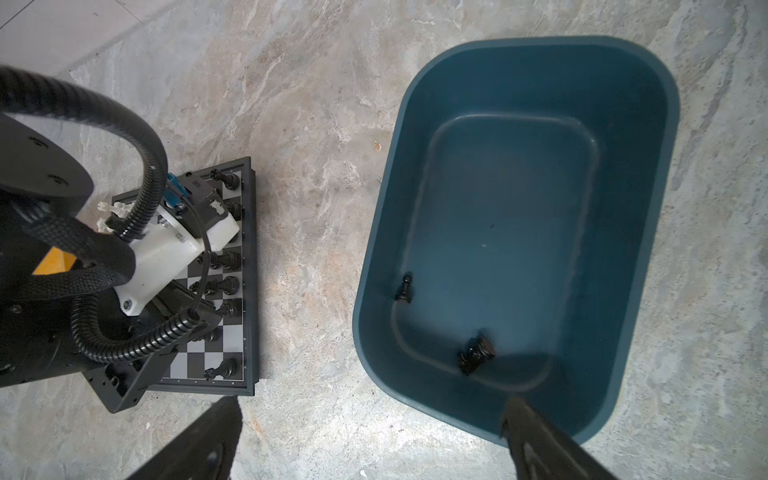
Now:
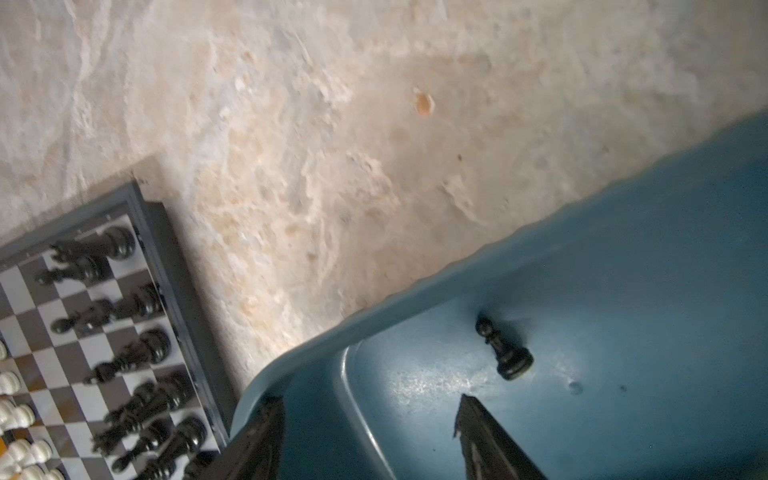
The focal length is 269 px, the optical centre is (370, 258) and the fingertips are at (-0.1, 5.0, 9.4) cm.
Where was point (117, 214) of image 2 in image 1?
[236, 170]
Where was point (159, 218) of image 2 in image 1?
[252, 178]
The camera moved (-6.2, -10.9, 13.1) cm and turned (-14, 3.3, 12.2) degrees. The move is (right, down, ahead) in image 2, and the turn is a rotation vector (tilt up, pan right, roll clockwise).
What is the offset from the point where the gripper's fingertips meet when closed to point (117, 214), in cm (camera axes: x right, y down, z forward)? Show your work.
Match in image 1: (236, 170)
Lens distortion: small, but non-square pixels can throw off triangulation
Depth by eye ≈ 14.7 cm
Right of the camera = (x − centre x) × depth / focal length = (117 − 370) × 14.7 / 269 = -13.8 cm
Down from the camera = (y − centre y) × depth / focal length = (214 − 258) × 14.7 / 269 = -2.4 cm
From the fingertips = (right, down, depth) − fingertips = (-13.8, -2.4, 14.7) − (-0.1, 5.0, 9.4) = (-13.7, -7.4, 5.3) cm
Between the fingers? no
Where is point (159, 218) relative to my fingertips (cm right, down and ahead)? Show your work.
Match in image 1: (252, 178)
Lens distortion: small, but non-square pixels can throw off triangulation
Depth by eye ≈ 15.0 cm
Right of the camera = (x − centre x) × depth / focal length = (159 − 370) × 15.0 / 269 = -11.8 cm
Down from the camera = (y − centre y) × depth / focal length = (218 − 258) × 15.0 / 269 = -2.2 cm
From the fingertips = (right, down, depth) − fingertips = (-11.8, -2.2, 15.0) − (-0.1, 5.0, 9.4) = (-11.7, -7.2, 5.6) cm
Between the fingers? no
